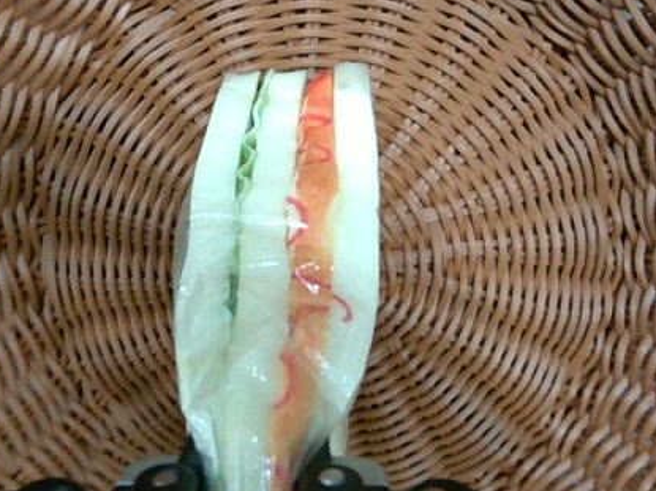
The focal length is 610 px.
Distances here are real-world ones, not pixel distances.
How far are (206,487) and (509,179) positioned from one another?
14.7 cm

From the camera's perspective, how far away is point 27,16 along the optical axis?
19.0 centimetres

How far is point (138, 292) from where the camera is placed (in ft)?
0.744

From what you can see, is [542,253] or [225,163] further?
[542,253]

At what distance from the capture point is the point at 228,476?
5.05 inches

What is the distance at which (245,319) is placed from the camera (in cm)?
14.6

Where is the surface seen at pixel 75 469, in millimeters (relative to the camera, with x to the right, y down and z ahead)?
(-93, 83, 224)

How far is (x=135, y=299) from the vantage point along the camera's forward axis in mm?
229

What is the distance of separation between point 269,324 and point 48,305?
127 mm

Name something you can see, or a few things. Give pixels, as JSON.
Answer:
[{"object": "clear-wrapped sandwich", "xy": [285, 307]}]

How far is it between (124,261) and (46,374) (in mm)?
54

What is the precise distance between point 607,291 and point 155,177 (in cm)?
17.0

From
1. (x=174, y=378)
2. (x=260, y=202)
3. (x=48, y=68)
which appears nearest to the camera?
(x=260, y=202)

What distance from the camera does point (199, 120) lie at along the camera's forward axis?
217 mm

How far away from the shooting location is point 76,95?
218mm

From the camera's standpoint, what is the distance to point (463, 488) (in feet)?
0.365

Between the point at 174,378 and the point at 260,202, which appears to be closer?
the point at 260,202

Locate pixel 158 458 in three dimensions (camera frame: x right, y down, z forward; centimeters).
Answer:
(-3.5, 4.5, 12.8)
